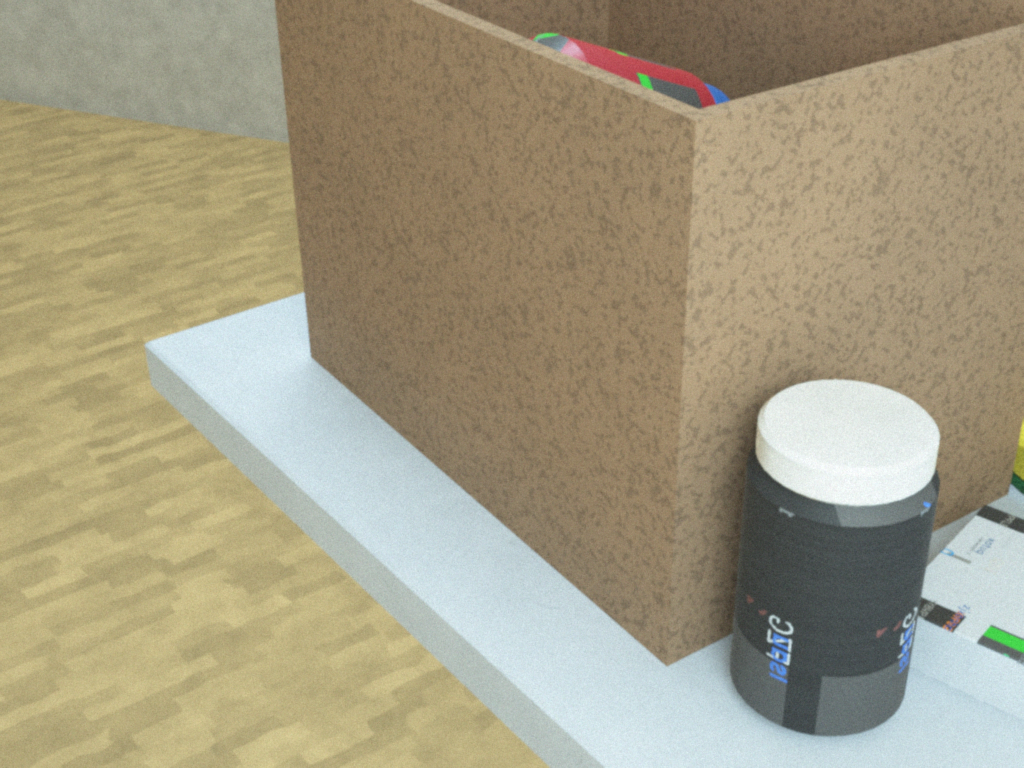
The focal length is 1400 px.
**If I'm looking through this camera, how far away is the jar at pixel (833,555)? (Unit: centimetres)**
45.9

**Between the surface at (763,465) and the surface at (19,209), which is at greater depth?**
surface at (19,209)

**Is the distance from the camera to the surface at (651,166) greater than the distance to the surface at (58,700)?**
No

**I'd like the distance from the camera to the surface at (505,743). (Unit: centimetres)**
176.7

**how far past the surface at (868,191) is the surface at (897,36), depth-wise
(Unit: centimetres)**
11.1

